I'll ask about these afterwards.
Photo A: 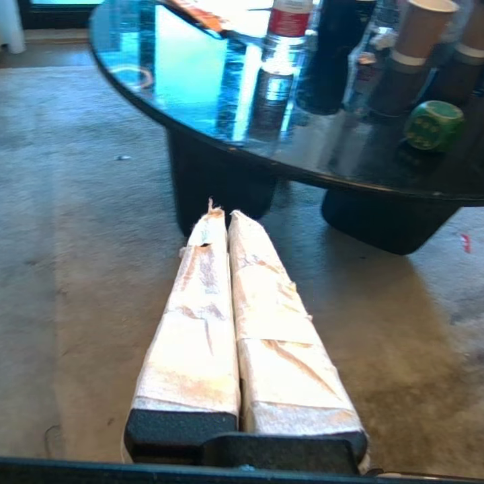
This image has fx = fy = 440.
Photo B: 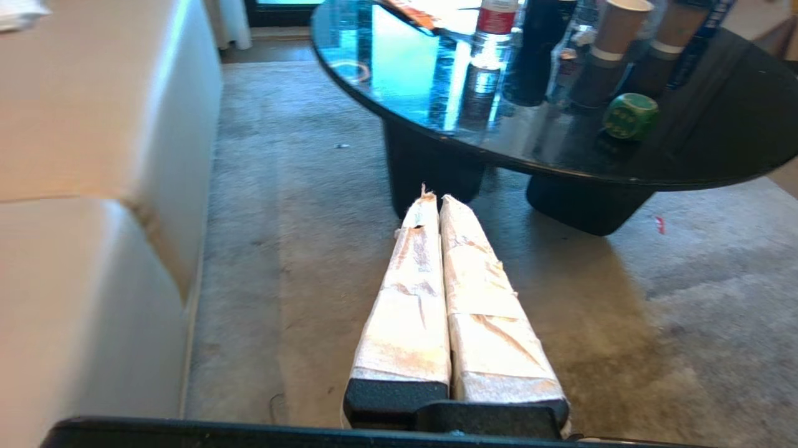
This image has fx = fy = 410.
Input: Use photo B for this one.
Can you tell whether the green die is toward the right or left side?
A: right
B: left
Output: A
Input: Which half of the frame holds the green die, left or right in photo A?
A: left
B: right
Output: B
